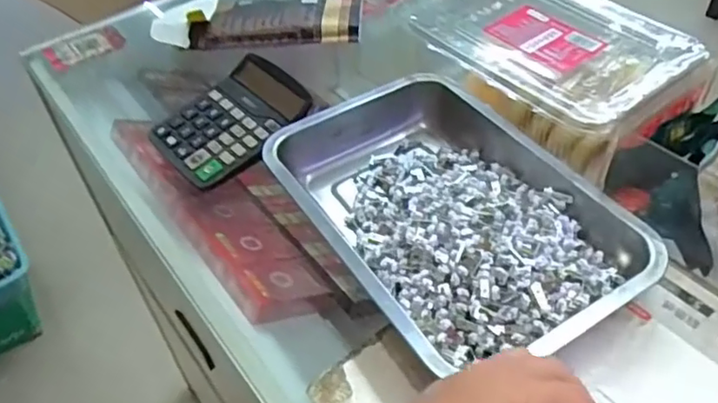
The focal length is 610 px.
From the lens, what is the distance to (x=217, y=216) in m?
0.61

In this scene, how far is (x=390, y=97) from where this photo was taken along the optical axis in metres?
0.61

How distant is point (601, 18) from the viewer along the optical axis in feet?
1.97

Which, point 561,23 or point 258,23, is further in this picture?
point 258,23

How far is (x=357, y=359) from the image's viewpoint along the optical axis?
1.485 ft

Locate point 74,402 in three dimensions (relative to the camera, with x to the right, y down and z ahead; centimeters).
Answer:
(-73.9, 52.2, 159.1)

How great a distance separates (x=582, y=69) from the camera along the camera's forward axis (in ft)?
1.81

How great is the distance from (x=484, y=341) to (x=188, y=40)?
18.66 inches

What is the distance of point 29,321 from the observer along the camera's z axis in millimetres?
1479

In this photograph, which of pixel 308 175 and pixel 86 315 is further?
pixel 86 315

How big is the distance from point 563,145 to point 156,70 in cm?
51.3

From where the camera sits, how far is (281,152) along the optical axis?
555 millimetres

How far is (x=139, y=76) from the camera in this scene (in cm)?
76.7

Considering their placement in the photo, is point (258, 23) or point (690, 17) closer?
point (258, 23)

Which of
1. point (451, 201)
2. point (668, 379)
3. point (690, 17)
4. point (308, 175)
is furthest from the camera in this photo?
point (690, 17)

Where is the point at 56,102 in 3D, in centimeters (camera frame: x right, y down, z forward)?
(-34.9, -11.4, 70.5)

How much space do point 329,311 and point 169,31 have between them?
362mm

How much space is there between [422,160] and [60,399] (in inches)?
56.19

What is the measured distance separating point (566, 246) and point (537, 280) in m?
0.05

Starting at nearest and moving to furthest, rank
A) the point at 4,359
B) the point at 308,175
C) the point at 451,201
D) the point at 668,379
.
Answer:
the point at 668,379 → the point at 451,201 → the point at 308,175 → the point at 4,359

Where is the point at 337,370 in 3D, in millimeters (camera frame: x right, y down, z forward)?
(-16, 124, 450)

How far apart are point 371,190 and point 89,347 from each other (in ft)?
4.33

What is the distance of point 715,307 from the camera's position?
467mm
